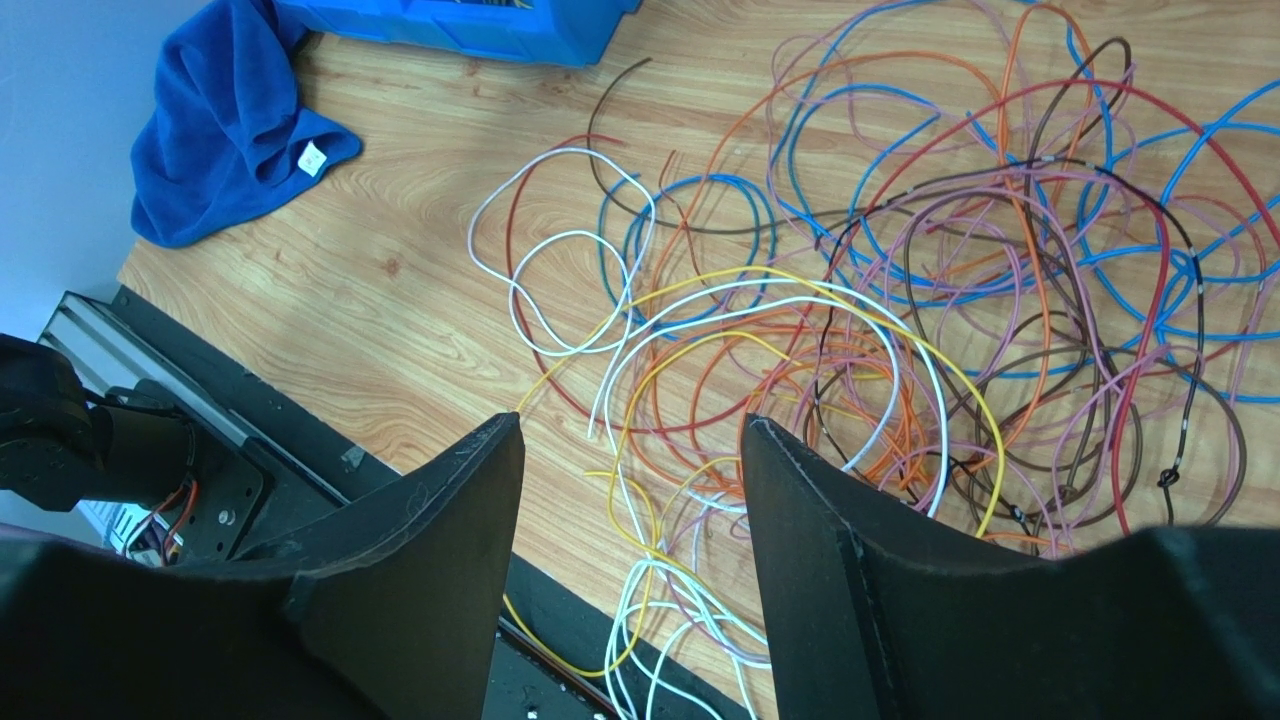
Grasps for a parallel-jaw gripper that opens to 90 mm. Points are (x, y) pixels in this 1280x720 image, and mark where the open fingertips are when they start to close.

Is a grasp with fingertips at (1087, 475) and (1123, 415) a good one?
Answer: No

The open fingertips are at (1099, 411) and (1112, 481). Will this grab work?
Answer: No

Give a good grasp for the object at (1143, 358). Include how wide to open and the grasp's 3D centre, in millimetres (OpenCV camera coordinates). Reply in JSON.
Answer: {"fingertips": [[1062, 430], [1152, 444]], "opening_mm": 27, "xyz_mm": [171, 29, 230]}

